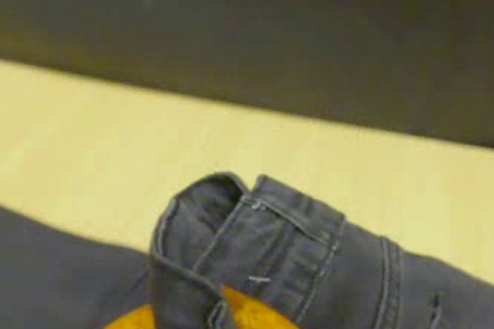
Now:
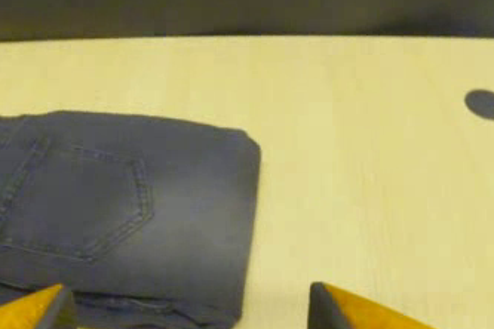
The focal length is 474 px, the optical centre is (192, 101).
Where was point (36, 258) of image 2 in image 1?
out of view
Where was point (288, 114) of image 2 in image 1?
out of view
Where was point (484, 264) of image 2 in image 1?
out of view
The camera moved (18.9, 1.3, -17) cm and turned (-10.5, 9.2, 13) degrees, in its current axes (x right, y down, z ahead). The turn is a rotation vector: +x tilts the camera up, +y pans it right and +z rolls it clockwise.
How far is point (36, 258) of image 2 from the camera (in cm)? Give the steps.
In image 1: out of view, so can't triangulate
Depth: about 31.2 cm
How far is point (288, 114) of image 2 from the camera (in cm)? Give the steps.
In image 1: out of view, so can't triangulate
Depth: about 48.3 cm
